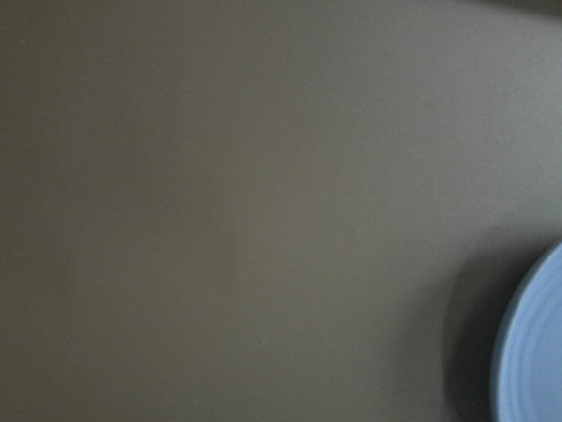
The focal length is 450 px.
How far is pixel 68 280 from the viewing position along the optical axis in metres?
0.26

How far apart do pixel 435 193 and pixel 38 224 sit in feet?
0.81

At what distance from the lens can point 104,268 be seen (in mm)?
265

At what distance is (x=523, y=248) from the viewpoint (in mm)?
308

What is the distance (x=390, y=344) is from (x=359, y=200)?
0.10 m

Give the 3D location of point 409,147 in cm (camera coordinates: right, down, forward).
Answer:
(8.5, -4.2, 29.8)

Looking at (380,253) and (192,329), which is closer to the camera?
(192,329)

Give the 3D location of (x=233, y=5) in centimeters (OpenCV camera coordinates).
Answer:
(-2.9, -12.8, 28.3)

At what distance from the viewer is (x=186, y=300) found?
0.891ft

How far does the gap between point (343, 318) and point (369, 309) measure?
1.8 centimetres

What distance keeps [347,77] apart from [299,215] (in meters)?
0.09

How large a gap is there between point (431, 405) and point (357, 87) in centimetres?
21.3

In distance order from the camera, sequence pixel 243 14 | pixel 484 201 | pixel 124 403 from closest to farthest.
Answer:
pixel 124 403, pixel 243 14, pixel 484 201

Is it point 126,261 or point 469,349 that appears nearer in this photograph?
point 126,261

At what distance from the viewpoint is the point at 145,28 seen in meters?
0.28

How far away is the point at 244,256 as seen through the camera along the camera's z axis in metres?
0.28

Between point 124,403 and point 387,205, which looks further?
point 387,205

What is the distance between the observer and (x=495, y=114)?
0.31 m

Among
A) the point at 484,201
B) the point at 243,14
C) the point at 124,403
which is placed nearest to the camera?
the point at 124,403

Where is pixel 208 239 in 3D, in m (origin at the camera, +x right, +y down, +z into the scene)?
(-0.044, 0.017, 0.276)

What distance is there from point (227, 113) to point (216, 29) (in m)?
0.05

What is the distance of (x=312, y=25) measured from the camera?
290 millimetres

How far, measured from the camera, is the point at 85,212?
265 mm
